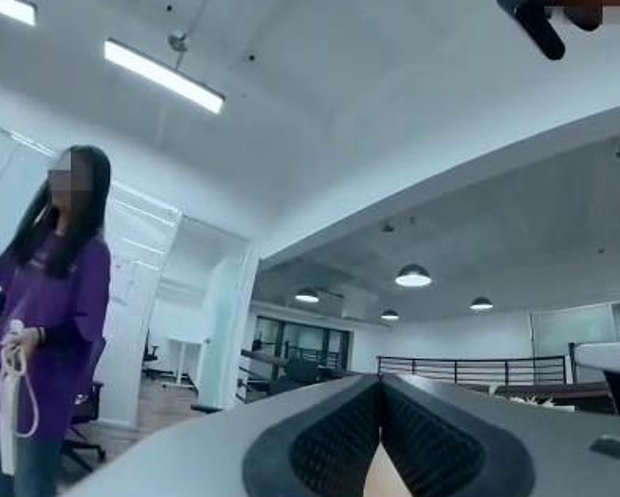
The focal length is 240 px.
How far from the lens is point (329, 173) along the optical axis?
258.5 centimetres

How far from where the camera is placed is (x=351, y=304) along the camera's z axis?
628.8 cm

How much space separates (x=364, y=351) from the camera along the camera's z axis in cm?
782.4

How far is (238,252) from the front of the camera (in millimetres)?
3560

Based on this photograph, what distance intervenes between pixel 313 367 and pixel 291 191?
8.069ft

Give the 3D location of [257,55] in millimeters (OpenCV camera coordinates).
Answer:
(-706, -2139, 2363)

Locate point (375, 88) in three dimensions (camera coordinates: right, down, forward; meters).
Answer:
(0.653, -1.870, 2.416)

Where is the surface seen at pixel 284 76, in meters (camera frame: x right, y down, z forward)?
(-0.398, -1.997, 2.542)

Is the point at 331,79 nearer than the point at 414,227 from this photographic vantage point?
Yes

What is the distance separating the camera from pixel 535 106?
0.835 meters

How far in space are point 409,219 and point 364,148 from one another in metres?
2.249

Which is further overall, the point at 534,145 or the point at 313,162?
the point at 313,162

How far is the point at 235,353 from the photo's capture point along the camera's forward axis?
9.286ft

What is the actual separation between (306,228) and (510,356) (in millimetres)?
6061

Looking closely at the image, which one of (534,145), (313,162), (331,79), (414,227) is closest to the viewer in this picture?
(534,145)

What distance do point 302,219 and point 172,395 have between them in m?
3.748

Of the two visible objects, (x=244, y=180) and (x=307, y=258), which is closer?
(x=244, y=180)

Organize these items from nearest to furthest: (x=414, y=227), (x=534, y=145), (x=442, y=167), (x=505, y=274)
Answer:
1. (x=534, y=145)
2. (x=442, y=167)
3. (x=414, y=227)
4. (x=505, y=274)

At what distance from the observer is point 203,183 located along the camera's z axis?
3170mm

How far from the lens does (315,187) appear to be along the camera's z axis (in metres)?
2.749

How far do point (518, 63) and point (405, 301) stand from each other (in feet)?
23.872

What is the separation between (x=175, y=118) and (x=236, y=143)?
88.0cm

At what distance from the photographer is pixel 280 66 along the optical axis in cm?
243.8
